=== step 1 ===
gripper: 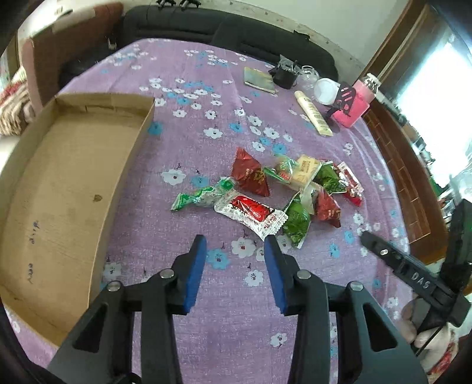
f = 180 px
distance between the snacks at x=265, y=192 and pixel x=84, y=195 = 22 cm
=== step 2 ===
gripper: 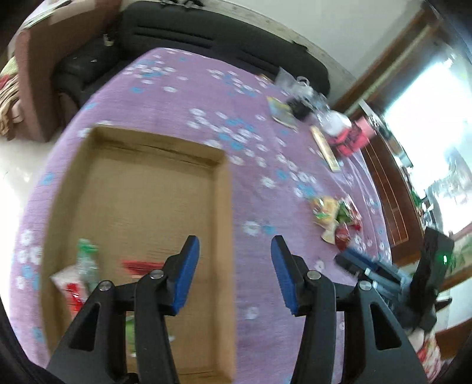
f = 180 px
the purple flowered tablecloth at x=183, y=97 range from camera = 33 cm
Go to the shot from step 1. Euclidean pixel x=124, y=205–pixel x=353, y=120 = 56 cm
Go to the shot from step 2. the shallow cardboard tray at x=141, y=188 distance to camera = 21 cm
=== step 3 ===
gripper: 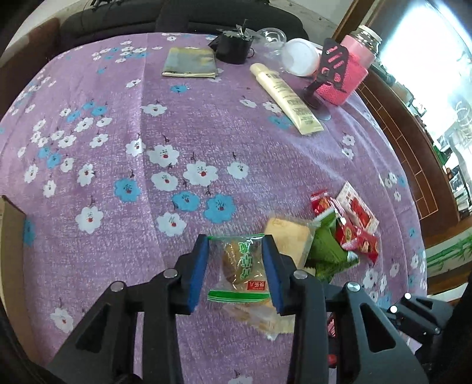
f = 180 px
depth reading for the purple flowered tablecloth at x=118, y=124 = 15 cm
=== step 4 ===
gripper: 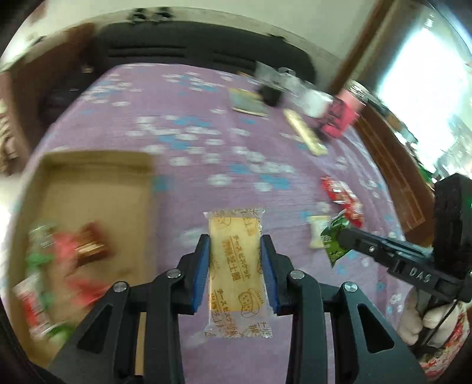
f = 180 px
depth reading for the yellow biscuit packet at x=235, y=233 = 12 cm
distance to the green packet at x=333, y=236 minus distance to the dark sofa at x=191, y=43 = -74 cm
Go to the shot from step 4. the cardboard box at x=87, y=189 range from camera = 19 cm
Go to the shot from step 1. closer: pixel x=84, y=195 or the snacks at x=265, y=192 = Pixel x=84, y=195
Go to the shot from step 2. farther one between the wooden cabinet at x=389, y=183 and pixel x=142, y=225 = The wooden cabinet at x=389, y=183
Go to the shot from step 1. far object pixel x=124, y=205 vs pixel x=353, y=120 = Pixel x=353, y=120
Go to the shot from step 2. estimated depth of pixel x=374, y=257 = 36 cm
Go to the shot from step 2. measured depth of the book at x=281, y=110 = 46 cm
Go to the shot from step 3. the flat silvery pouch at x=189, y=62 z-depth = 22 cm
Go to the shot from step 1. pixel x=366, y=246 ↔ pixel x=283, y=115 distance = 29 cm
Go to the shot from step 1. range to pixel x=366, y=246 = 15 cm
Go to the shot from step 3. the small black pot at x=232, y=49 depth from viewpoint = 23 cm
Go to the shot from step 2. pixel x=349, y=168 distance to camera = 50 cm
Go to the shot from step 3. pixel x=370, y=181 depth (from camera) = 21 cm
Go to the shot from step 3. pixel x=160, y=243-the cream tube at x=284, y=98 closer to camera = Pixel x=160, y=243
